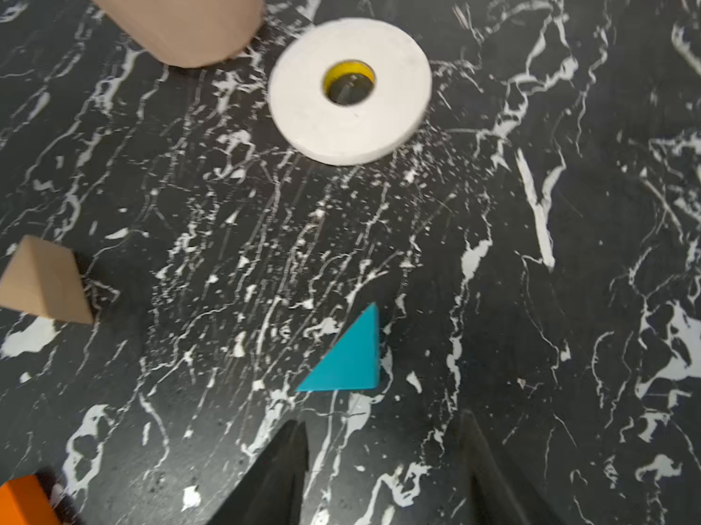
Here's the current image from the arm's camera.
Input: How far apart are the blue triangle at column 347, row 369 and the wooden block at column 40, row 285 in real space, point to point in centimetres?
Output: 19 centimeters.
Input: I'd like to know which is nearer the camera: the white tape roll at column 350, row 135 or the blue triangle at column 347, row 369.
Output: The blue triangle.
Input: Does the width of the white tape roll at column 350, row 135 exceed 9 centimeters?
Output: Yes.
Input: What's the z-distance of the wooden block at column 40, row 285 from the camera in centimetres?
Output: 18 centimeters.
